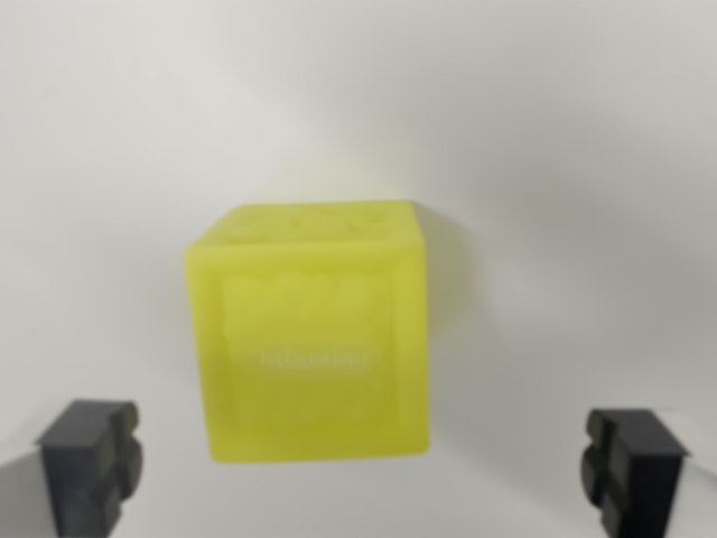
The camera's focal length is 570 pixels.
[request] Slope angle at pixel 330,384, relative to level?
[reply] 1 degree
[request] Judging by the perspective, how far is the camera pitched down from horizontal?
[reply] 74 degrees
